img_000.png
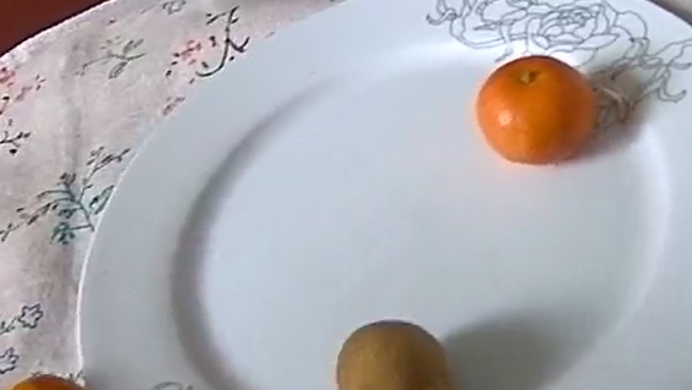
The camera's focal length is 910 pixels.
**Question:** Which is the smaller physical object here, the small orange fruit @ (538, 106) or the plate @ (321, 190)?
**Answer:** The small orange fruit

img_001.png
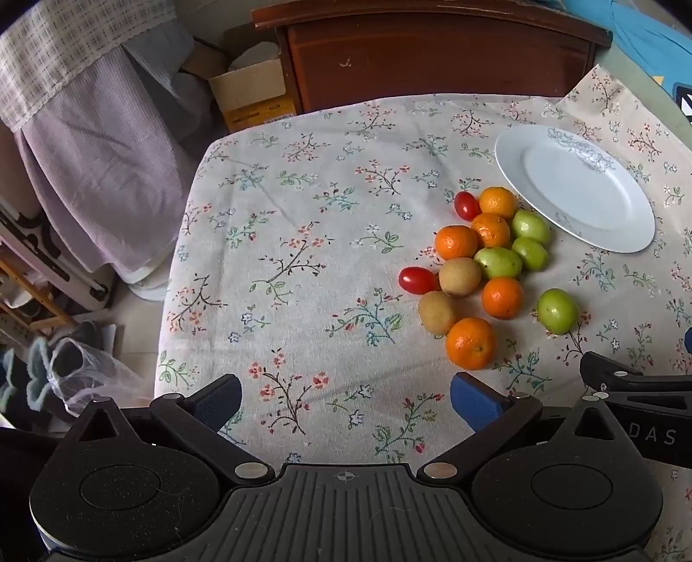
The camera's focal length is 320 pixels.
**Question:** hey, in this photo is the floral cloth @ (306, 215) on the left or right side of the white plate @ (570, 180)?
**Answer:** Left

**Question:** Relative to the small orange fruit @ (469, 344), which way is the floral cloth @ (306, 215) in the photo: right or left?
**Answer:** Left

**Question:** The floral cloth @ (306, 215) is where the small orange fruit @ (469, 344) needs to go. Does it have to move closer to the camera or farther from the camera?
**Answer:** Farther

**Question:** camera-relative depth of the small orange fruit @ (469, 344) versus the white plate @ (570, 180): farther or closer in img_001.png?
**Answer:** Closer

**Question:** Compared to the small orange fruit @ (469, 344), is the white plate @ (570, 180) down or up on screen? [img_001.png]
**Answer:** Up

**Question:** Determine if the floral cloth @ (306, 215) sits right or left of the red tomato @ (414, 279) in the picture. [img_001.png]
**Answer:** Left

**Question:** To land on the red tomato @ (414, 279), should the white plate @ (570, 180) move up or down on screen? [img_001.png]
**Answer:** Down

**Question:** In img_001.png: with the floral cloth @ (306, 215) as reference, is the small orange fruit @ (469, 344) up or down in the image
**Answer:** Down

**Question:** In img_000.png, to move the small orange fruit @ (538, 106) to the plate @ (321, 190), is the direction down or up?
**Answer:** Down

